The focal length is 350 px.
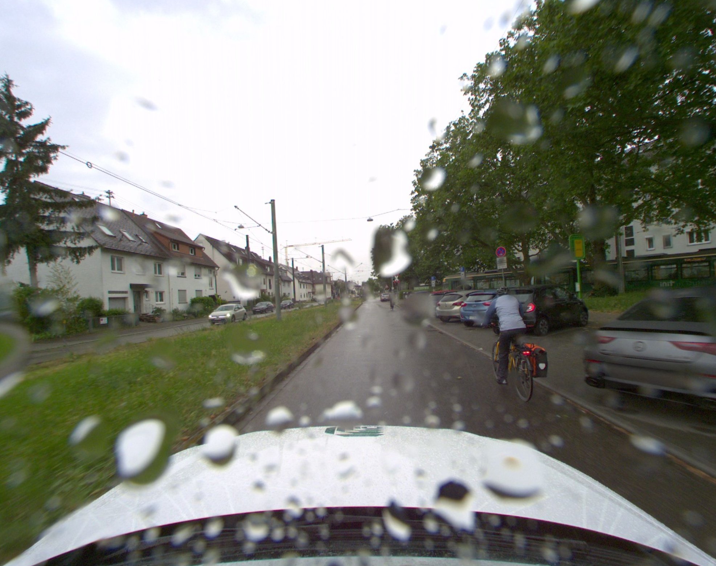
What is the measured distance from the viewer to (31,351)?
15.4 m

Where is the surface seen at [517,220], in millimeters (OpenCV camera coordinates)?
(15089, -5848, 34193)

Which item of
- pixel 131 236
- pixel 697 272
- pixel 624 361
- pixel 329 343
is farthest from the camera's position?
pixel 131 236

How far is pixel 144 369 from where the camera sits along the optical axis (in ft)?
20.9

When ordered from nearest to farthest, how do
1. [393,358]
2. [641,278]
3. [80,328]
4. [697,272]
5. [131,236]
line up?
[393,358] → [80,328] → [697,272] → [641,278] → [131,236]

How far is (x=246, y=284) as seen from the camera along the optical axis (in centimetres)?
5960

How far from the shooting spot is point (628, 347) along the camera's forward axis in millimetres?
4269

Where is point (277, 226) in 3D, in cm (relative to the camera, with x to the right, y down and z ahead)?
(-466, -318, 2000)

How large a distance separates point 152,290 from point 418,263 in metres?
43.2

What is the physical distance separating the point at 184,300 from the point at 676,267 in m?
46.6

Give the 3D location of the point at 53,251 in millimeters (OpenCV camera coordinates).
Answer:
(-17950, -1850, 20277)

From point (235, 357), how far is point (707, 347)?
7508 mm

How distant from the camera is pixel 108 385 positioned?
5.21 m

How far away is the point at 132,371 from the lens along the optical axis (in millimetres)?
6356

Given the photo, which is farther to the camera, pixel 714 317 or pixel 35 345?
pixel 35 345

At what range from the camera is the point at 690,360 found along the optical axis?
3751 mm

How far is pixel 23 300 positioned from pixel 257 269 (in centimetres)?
4648

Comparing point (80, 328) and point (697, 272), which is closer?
point (80, 328)

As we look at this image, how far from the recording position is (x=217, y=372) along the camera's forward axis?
6.11 meters

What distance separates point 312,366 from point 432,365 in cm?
262

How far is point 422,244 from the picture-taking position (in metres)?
32.1

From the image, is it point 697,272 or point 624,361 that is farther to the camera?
point 697,272

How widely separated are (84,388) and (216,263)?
177 ft
